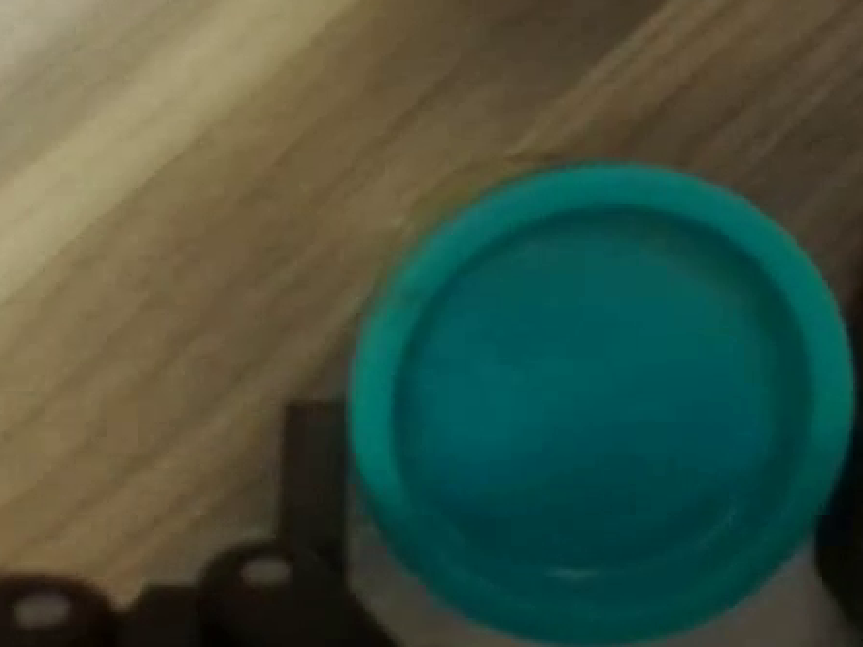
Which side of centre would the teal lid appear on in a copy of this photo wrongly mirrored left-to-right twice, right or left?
right
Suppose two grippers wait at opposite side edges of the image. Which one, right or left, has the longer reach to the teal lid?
left
